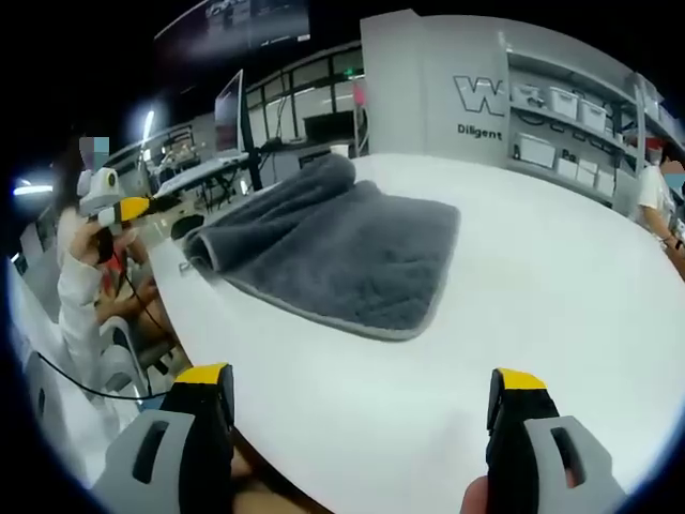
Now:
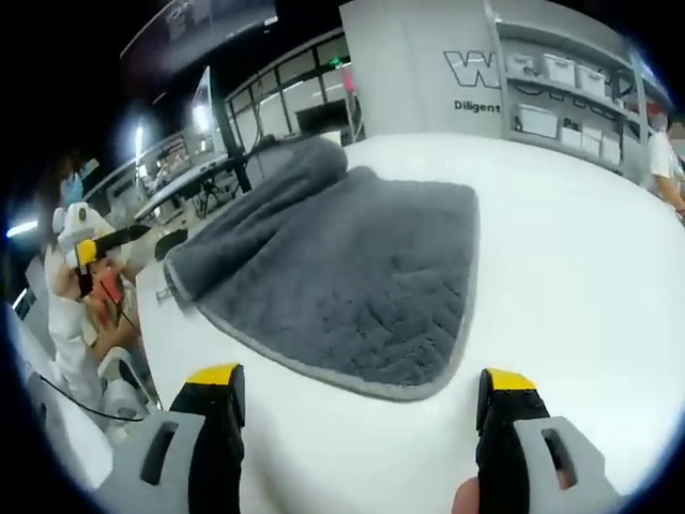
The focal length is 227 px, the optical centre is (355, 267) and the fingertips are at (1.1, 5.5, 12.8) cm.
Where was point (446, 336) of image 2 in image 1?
[422, 304]
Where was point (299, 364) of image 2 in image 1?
[316, 315]
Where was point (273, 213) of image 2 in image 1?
[291, 211]
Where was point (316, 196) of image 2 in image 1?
[328, 201]
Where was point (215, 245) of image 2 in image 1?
[244, 229]
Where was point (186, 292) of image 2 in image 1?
[217, 264]
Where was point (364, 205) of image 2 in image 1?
[367, 212]
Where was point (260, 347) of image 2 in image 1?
[285, 305]
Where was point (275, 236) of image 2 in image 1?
[296, 228]
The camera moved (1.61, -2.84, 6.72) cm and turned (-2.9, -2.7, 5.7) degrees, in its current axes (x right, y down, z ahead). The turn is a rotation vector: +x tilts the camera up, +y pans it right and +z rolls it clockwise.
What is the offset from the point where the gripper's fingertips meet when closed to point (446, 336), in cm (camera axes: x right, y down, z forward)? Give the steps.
In image 1: (422, 304)
Lens distortion: too large to triangulate
Depth ≈ 13.4 cm
Right of the camera ≈ 5.9 cm
Down from the camera ≈ 4.5 cm
From the fingertips = (right, down, depth) - fingertips = (5.9, 4.5, 13.4) - (1.1, 5.5, 12.8) = (4.8, -1.0, 0.6) cm
Would closing now pinch that exact spot? maybe
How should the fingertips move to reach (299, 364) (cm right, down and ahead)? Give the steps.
In image 1: (316, 315)
Lens distortion: too large to triangulate
Depth ≈ 14.0 cm
Right of the camera ≈ -3.8 cm
Down from the camera ≈ 6.6 cm
From the fingertips = (right, down, depth) - fingertips = (-3.8, 6.6, 14.0) - (1.1, 5.5, 12.8) = (-4.9, 1.1, 1.2) cm
Would closing now pinch that exact spot? maybe
